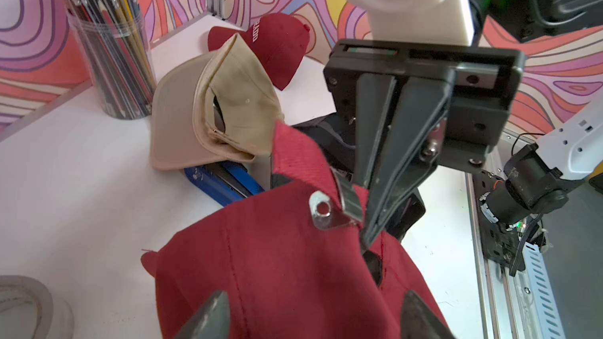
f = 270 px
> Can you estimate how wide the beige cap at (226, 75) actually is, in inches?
About 8.0 in
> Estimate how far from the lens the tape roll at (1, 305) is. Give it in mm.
About 252 mm
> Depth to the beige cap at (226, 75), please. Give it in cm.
About 42.9 cm
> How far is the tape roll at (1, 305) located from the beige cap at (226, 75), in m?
About 0.346 m
